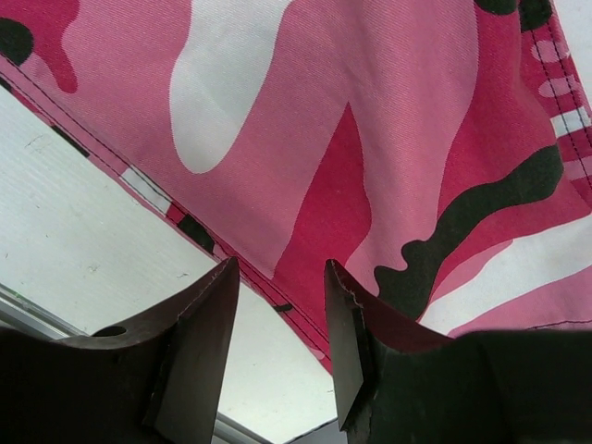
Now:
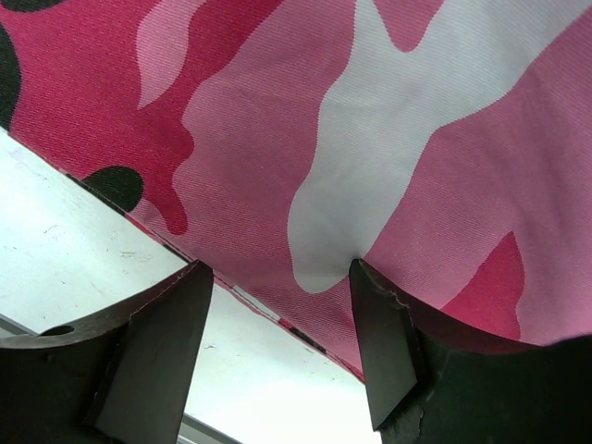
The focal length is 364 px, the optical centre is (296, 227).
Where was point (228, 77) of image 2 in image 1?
out of view
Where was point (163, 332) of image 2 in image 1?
on the gripper
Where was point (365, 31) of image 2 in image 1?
out of view
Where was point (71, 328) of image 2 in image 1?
on the gripper
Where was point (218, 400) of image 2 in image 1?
hidden
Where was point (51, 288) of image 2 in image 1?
[22, 214]
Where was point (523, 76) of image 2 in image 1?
out of view
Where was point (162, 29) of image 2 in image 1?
out of view
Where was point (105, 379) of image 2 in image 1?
on the gripper
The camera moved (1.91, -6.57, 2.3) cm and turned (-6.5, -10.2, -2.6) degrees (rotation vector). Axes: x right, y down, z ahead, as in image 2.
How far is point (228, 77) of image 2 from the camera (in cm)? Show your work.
Same point in image 1: out of view, so can't triangulate
Estimated depth ≈ 10.0 cm
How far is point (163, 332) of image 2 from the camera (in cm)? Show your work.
Same point in image 1: it moves with the camera, so can't triangulate
Estimated depth ≈ 9.6 cm
